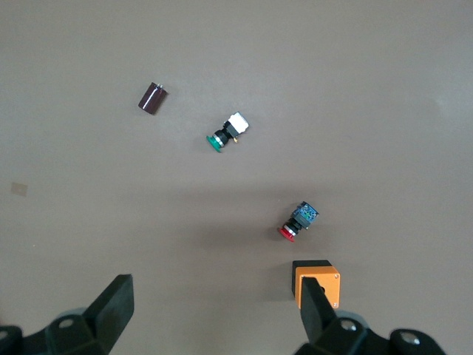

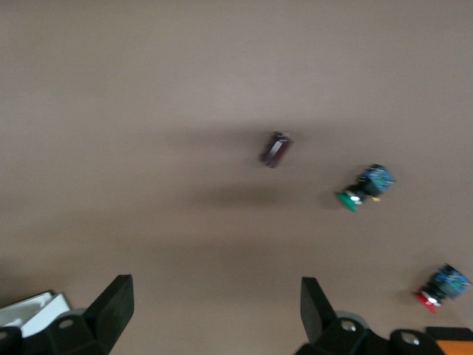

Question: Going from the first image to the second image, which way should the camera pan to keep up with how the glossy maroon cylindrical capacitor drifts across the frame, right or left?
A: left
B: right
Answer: B

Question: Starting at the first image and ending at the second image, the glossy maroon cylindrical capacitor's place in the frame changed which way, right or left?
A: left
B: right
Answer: B

